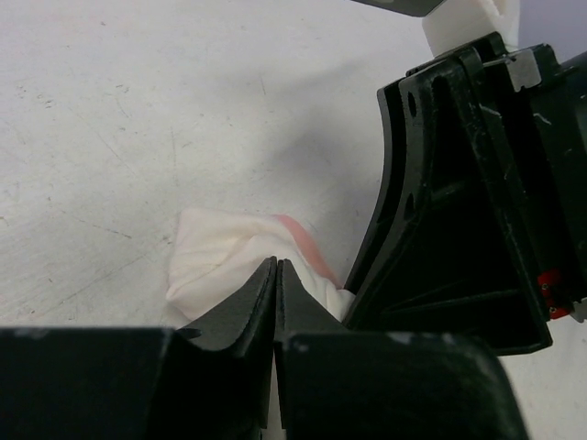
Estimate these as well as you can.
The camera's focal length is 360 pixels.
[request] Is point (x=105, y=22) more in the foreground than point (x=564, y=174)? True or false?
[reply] False
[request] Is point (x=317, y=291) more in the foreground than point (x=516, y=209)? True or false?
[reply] False
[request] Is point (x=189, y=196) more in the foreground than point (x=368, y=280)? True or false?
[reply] False
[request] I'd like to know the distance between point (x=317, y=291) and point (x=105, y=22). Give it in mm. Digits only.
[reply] 207
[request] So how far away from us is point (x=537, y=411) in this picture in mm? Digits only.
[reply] 208
